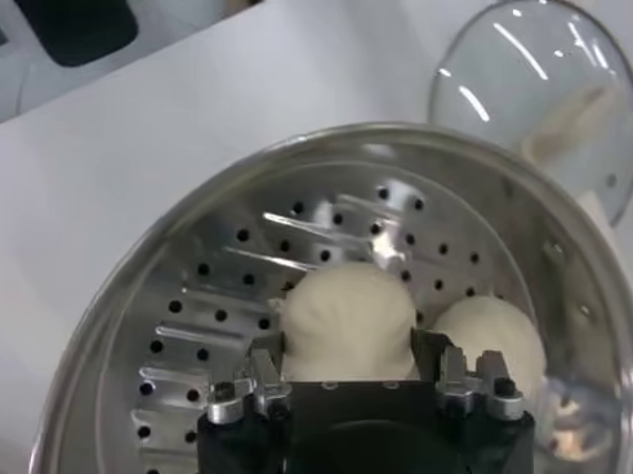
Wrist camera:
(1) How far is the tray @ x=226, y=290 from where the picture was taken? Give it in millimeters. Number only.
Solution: 235
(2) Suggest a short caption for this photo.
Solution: Gripper handling buns in a steamer
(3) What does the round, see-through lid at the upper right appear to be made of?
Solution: Clear glass
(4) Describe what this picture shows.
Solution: A black gripper reaches into a shiny metal steamer with a perforated bottom and holds a round white bun, with another bun beside it and a clear lid lying on the white table.
